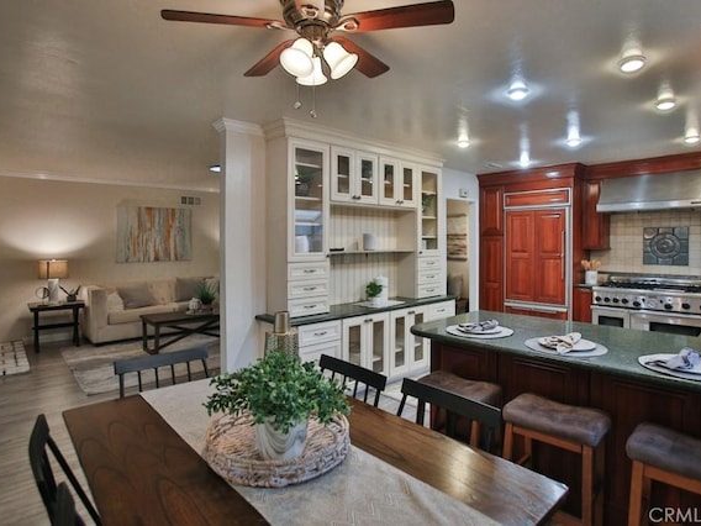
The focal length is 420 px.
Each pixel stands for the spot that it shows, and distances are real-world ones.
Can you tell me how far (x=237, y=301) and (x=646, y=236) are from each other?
483cm

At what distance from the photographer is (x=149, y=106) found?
3036 millimetres

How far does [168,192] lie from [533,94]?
6.30 m

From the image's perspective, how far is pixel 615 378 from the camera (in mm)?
2018

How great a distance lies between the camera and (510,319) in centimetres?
300

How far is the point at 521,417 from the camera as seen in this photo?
6.43 feet

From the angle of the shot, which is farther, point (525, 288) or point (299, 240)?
point (525, 288)

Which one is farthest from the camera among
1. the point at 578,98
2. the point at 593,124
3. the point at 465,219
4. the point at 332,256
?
the point at 465,219

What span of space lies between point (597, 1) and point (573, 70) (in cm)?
72

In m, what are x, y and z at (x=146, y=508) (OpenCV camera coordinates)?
(-0.52, 0.63, 1.10)

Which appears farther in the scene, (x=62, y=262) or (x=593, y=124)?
(x=62, y=262)

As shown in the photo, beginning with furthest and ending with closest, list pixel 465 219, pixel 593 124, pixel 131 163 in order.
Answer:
pixel 465 219 → pixel 131 163 → pixel 593 124

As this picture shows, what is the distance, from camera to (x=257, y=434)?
1252mm

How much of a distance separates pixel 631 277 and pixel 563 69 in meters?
3.83

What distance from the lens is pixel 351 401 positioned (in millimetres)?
1783

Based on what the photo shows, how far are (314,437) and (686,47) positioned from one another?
251 centimetres

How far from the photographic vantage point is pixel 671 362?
1.82 m

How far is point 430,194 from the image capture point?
482 cm

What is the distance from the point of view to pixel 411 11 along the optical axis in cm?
143

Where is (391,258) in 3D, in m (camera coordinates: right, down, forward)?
(0.48, -0.05, 4.82)

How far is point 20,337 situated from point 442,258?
605cm

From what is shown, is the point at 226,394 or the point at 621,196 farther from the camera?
the point at 621,196

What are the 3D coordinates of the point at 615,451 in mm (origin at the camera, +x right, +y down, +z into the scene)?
(1293, 919, 2027)
